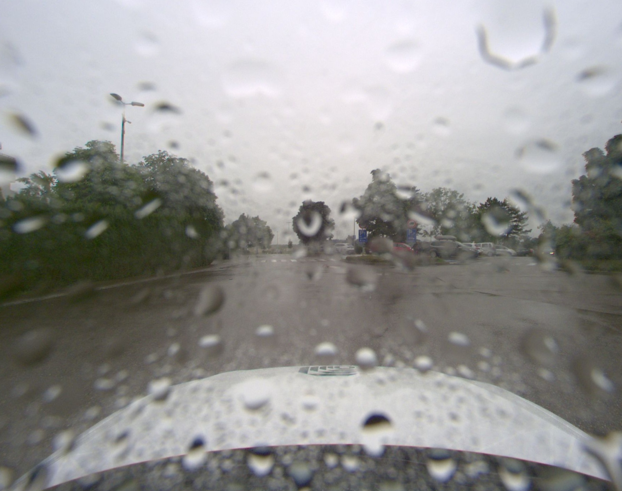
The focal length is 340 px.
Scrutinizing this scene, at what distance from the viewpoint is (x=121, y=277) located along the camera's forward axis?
1457 centimetres

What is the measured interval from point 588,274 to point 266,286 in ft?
42.1

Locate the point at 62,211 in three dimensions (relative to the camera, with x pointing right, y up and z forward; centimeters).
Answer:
(-846, 115, 1199)

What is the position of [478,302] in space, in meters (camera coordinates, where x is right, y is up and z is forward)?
(3.91, -1.32, 7.92)

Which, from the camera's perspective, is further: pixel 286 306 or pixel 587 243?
pixel 587 243

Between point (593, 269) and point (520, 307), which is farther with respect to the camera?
point (593, 269)

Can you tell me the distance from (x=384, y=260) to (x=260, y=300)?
14955mm

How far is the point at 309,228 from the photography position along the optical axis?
4394cm

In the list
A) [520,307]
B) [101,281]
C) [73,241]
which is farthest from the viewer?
[101,281]

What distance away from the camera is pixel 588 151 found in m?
15.3

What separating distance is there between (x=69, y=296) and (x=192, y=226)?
29.6ft

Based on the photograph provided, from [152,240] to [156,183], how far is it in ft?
38.8

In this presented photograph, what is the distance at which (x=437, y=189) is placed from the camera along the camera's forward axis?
7323 centimetres

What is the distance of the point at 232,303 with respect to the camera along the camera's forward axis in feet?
27.6

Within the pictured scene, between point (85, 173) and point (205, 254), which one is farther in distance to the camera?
point (205, 254)

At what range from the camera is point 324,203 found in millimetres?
44972

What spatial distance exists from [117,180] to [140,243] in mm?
4224

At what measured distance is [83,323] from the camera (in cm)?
1265

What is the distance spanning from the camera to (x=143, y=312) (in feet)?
52.3

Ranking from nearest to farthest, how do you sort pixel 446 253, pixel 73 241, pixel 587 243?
pixel 73 241, pixel 587 243, pixel 446 253

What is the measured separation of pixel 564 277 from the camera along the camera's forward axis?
12.8 meters

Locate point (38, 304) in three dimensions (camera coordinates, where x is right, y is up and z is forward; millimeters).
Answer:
(-8425, -1791, 10986)

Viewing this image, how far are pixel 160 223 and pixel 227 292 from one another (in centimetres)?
884
